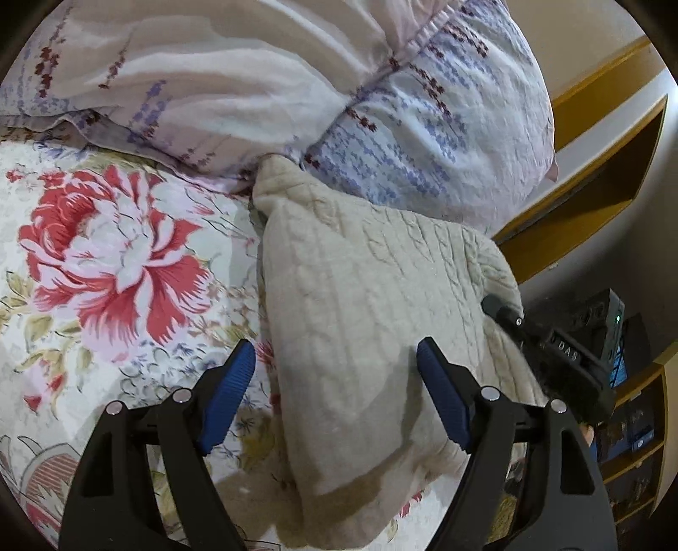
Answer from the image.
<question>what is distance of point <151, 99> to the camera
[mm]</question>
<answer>That's 99 millimetres.</answer>
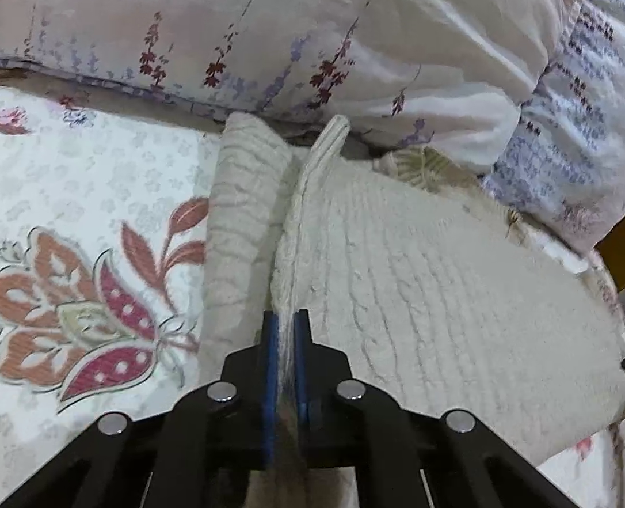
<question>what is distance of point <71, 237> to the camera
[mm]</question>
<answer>That's 130 millimetres.</answer>
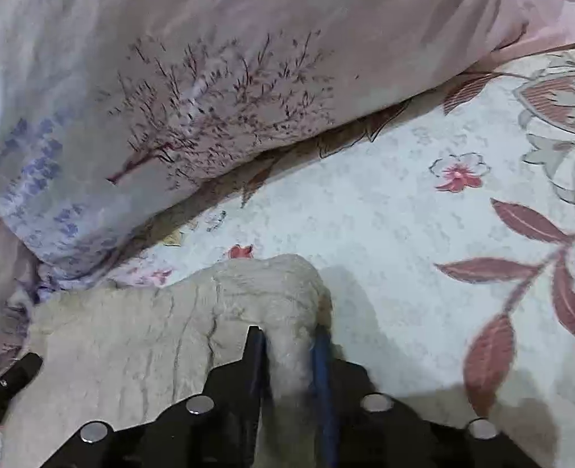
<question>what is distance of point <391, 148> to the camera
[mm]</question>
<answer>That's 175 millimetres.</answer>
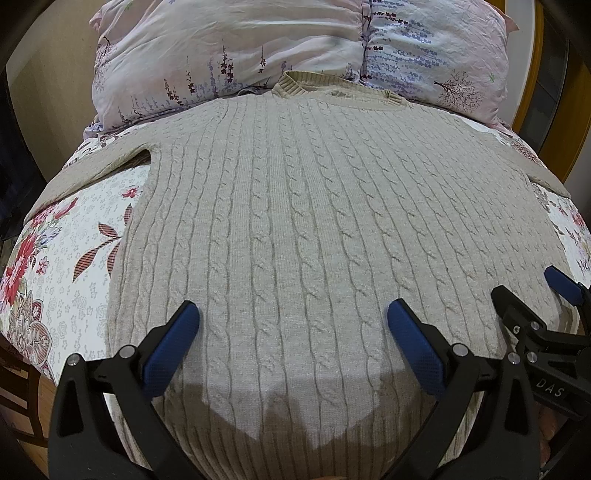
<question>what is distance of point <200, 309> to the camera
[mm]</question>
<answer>That's 112 millimetres.</answer>
